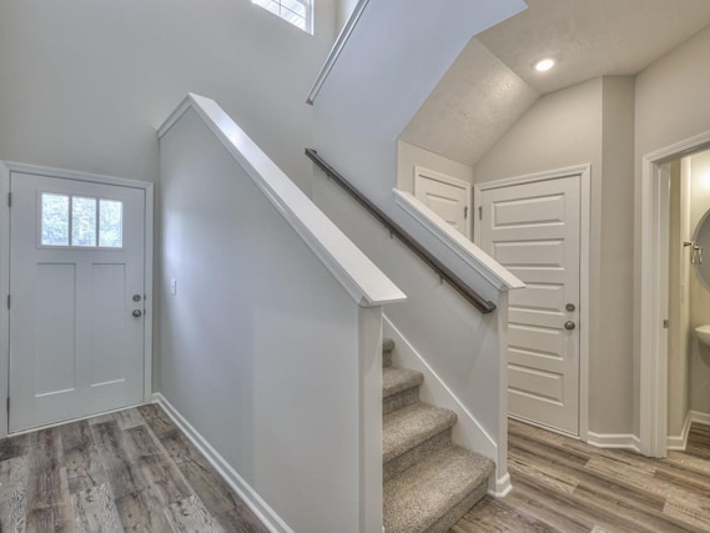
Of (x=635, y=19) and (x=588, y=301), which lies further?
(x=588, y=301)

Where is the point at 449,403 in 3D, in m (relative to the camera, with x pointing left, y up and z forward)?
(-0.58, -0.84, 2.17)

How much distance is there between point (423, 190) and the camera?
2.64 meters

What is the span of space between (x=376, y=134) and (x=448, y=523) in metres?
2.41

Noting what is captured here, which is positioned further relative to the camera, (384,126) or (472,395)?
(384,126)

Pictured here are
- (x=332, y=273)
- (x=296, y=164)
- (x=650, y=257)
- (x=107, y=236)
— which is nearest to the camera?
(x=332, y=273)

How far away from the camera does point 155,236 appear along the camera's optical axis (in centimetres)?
305

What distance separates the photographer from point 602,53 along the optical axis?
2.24 meters

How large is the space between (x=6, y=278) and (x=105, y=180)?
3.15 ft

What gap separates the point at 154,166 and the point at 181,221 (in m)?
0.81

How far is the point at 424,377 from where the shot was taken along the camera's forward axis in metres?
2.29

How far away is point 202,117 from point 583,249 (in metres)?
2.79

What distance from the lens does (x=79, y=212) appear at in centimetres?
272

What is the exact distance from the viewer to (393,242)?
2463mm

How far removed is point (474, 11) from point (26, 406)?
397cm

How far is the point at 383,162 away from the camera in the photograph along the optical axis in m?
2.56

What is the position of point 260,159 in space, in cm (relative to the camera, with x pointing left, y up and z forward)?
(49, 55, 181)

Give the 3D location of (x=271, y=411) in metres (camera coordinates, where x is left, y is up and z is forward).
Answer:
(0.39, -0.67, 1.64)

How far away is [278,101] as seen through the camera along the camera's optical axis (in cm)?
377

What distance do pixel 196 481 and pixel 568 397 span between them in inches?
102

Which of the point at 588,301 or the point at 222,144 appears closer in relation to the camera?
the point at 222,144

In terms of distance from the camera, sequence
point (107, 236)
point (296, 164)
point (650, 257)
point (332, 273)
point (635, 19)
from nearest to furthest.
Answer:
point (332, 273) < point (635, 19) < point (650, 257) < point (107, 236) < point (296, 164)

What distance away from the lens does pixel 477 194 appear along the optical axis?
10.2 ft
